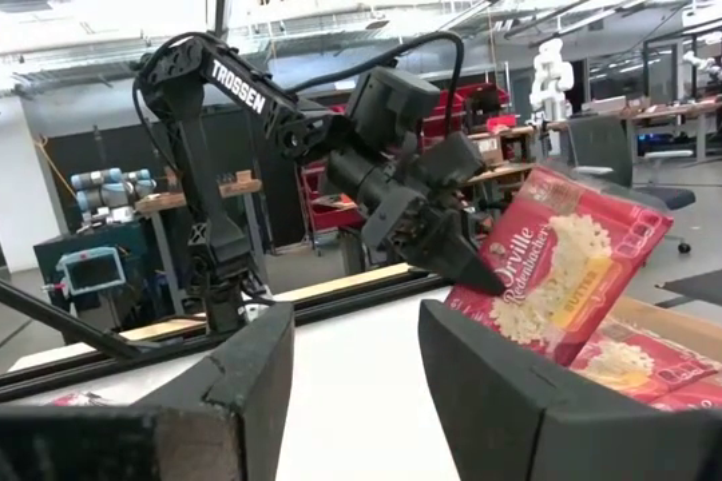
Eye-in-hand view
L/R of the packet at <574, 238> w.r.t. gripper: right
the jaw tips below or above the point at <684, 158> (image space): below
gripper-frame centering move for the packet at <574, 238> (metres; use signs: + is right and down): [0.188, 0.057]
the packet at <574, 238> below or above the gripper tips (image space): above
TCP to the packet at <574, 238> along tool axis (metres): 0.214
